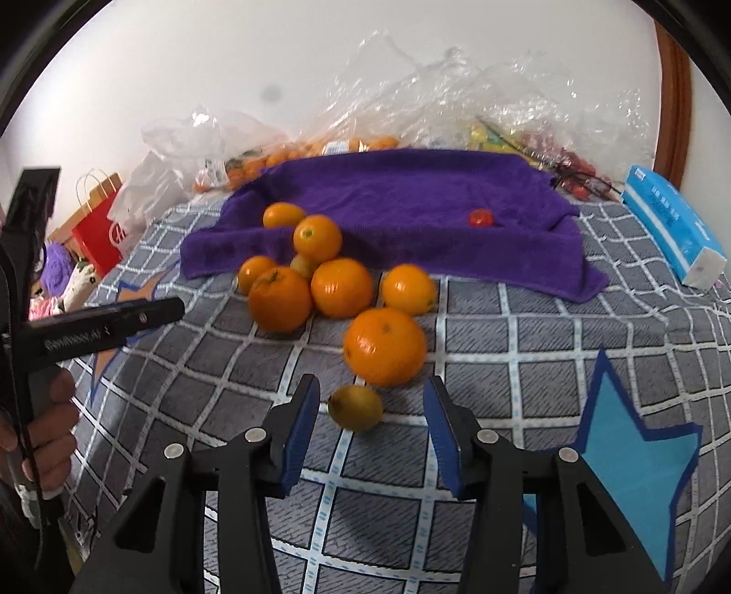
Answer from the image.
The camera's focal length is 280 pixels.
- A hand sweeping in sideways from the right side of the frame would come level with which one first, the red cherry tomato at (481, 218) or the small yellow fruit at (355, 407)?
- the red cherry tomato
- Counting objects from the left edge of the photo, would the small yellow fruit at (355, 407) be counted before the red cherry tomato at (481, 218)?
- yes
